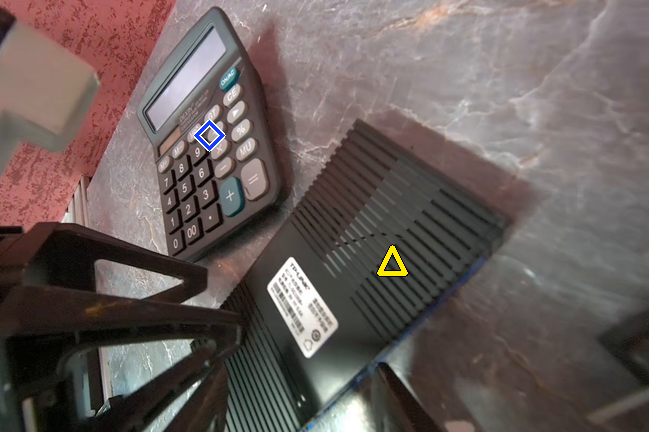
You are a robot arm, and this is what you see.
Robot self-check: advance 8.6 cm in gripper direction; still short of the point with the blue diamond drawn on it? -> Yes.
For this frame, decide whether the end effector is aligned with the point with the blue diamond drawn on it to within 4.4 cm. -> No.
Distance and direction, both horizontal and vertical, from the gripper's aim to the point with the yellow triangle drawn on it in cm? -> The move is 3.5 cm right and 3.7 cm up.
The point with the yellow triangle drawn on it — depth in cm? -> Somewhere near 9.2 cm.
